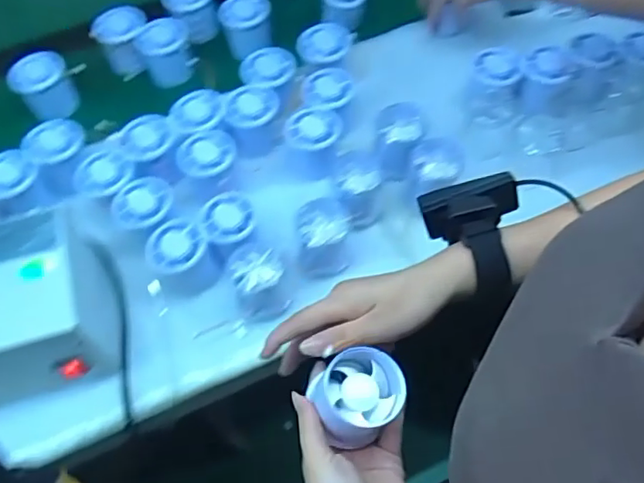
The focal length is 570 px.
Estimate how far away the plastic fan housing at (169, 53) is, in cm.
70.3
